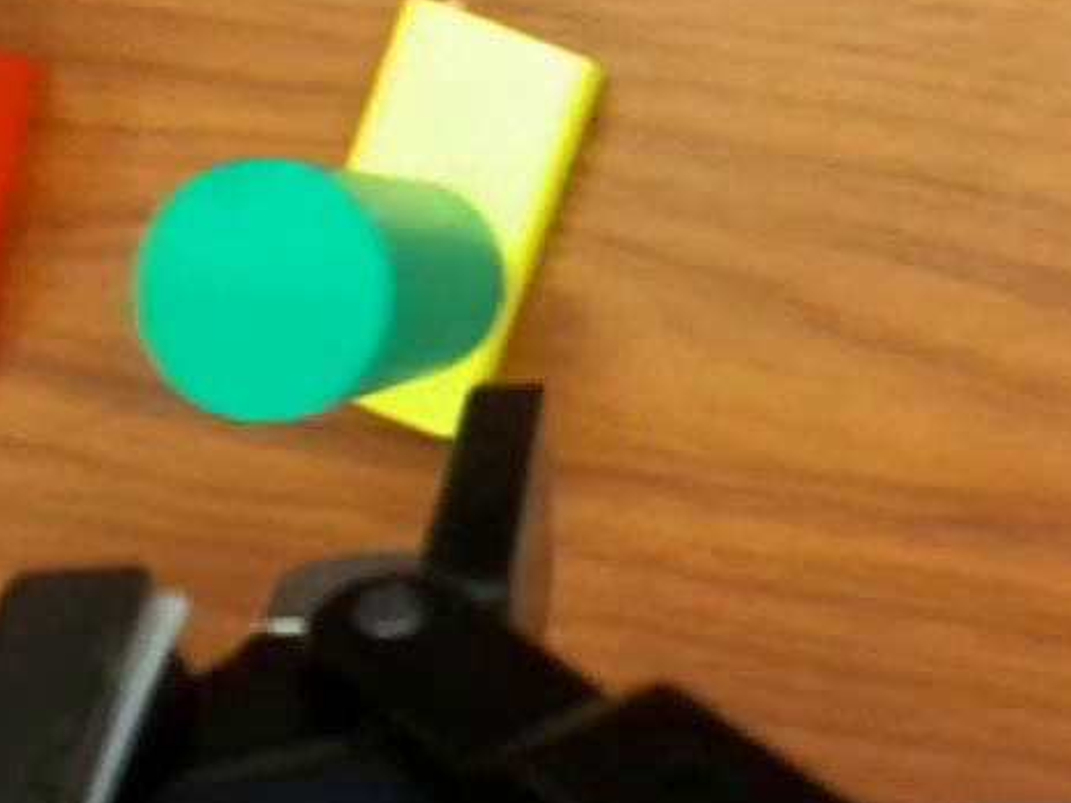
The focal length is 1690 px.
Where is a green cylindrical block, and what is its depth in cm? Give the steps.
Position in the image: (315, 273)
Endpoints: (320, 169), (320, 411)
Apparent span = 411 - 169 = 242 px
Actual span ≈ 2.7 cm
Distance = focal length · actual span / apparent span = 1690 · 2.7 / 242 = 18.9 cm
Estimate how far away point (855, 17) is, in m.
0.275
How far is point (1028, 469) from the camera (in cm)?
27.4
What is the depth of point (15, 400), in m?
0.295
